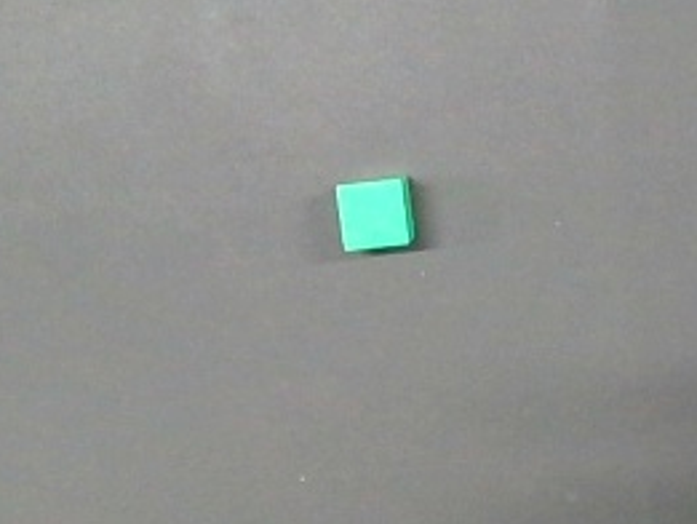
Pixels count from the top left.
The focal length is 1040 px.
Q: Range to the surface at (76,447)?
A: approx. 63.4 centimeters
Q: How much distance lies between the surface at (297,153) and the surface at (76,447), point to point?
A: approx. 22.0 centimeters
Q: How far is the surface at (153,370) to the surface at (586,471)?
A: approx. 25.9 centimeters
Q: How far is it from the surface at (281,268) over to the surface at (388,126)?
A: approx. 10.0 centimeters
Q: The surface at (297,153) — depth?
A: approx. 58.9 centimeters
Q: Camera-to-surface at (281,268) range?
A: approx. 60.0 centimeters
